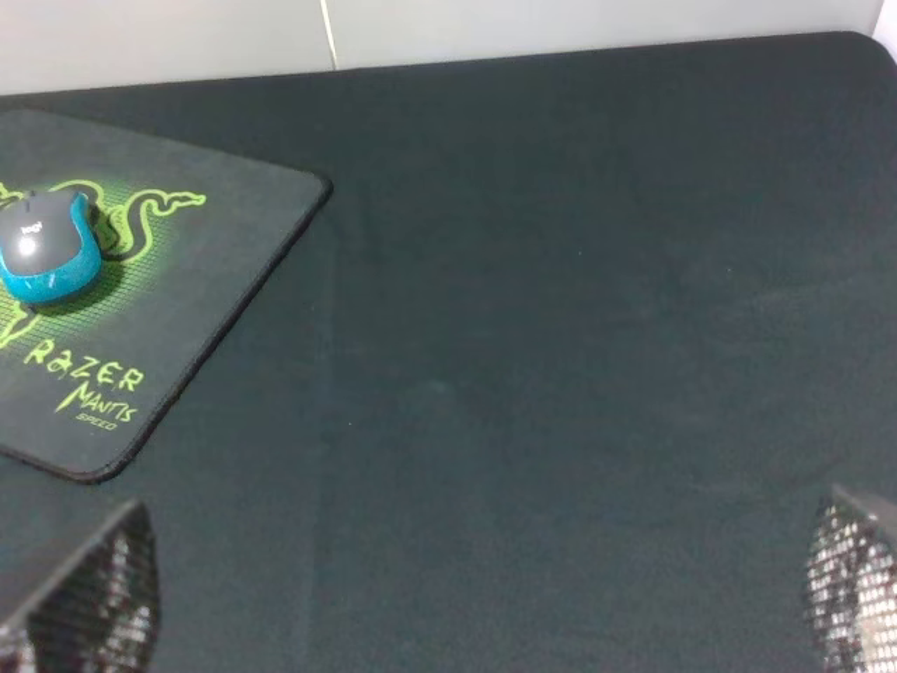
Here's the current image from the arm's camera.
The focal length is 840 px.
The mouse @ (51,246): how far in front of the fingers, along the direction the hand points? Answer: 36.5 cm
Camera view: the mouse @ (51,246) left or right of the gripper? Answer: Left
